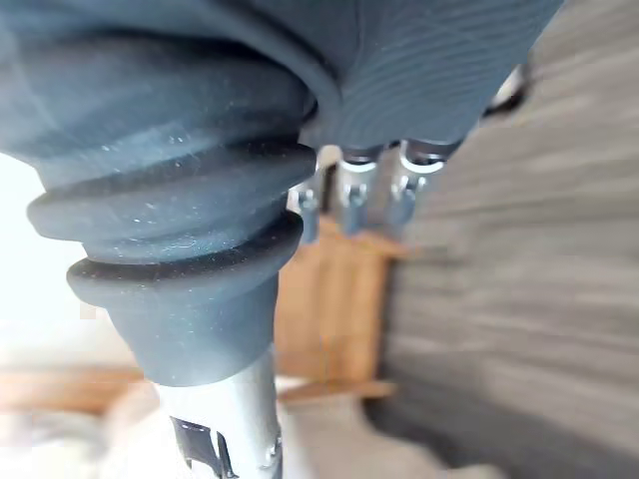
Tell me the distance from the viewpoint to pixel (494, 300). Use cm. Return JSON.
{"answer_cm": 57.6}
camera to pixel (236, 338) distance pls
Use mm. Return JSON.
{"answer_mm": 74}
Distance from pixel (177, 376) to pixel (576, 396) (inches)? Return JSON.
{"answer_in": 24.5}
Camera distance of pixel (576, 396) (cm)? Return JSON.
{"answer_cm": 46.7}
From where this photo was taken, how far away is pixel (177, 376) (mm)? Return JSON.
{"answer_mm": 74}
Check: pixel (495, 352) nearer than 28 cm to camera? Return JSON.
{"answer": false}
